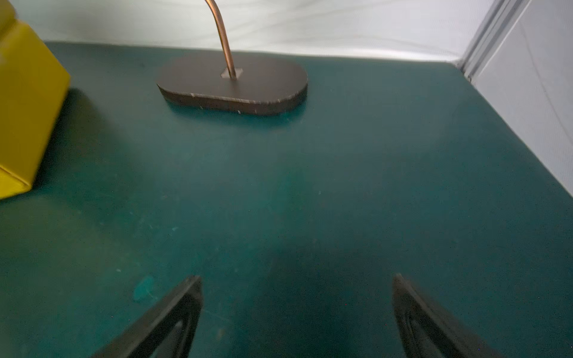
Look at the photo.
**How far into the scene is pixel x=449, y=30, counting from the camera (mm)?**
351 mm

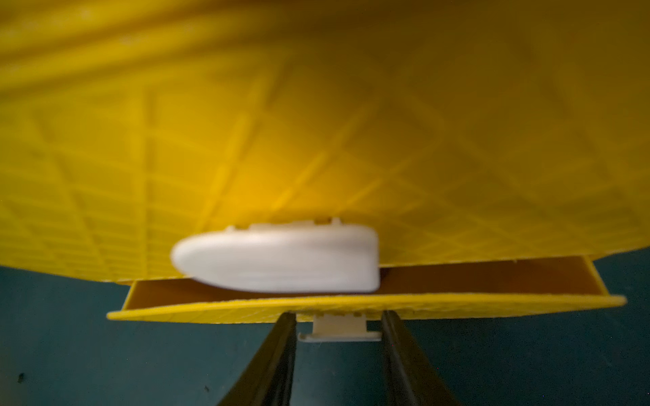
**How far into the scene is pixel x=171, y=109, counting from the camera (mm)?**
35 mm

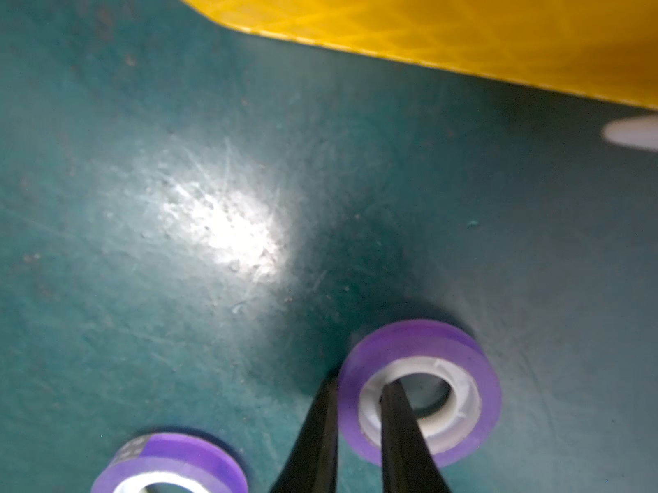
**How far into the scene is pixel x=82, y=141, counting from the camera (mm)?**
78 mm

